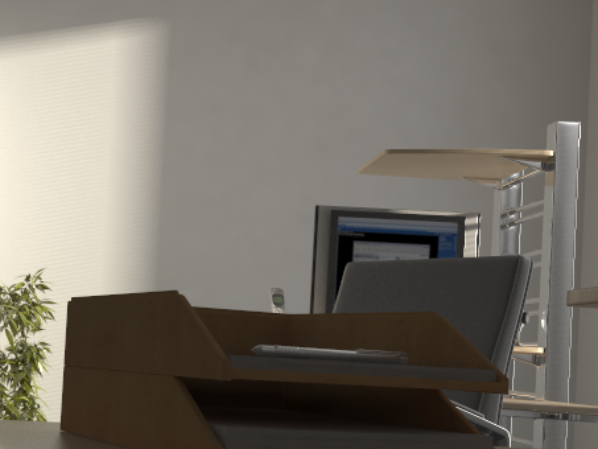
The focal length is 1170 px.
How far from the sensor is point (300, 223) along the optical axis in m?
5.38

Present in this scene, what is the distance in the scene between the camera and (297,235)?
17.6ft

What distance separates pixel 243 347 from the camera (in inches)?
42.5

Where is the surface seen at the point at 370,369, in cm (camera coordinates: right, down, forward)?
(5, 10, 79)

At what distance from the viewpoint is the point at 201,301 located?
527 centimetres

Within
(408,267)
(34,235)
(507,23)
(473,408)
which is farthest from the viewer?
(507,23)

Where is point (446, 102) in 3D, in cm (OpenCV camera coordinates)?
(67, -55, 555)

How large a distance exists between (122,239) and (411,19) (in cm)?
167

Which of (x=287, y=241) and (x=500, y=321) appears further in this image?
(x=287, y=241)

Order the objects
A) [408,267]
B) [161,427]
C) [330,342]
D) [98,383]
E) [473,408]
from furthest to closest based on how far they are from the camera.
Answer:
[408,267] → [473,408] → [330,342] → [98,383] → [161,427]

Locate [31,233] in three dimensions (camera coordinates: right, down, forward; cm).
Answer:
(-120, 3, 518)

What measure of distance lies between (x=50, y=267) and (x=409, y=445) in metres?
4.53

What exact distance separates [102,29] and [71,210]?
33.0 inches

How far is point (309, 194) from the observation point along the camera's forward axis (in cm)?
540

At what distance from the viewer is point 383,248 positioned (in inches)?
148

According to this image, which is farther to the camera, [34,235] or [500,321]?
[34,235]

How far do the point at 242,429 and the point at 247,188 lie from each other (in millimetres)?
4636

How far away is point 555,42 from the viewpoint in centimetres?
567

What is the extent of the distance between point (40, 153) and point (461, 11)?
6.70 feet

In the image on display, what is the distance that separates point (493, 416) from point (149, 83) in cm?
333

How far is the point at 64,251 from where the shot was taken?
17.0 feet

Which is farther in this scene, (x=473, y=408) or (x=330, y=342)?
(x=473, y=408)

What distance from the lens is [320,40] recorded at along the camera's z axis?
216 inches
